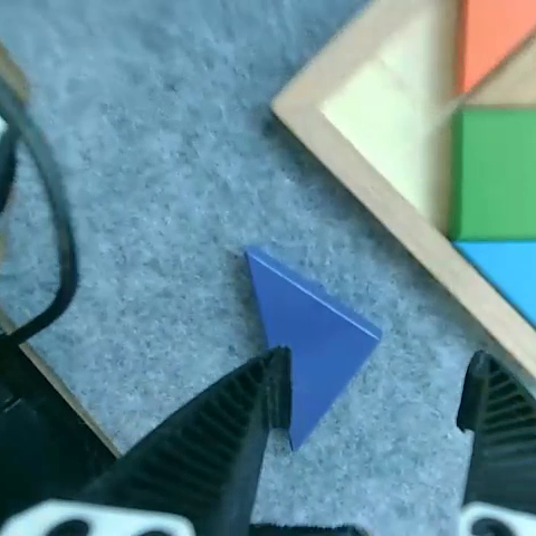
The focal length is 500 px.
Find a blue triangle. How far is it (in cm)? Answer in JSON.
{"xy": [329, 341], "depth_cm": 14.4}
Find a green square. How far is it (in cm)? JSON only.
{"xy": [522, 159], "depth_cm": 13.2}
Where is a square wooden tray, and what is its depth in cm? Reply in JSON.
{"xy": [372, 105], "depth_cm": 13.8}
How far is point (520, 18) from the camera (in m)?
0.13
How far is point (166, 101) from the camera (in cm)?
14.1
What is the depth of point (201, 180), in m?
0.14
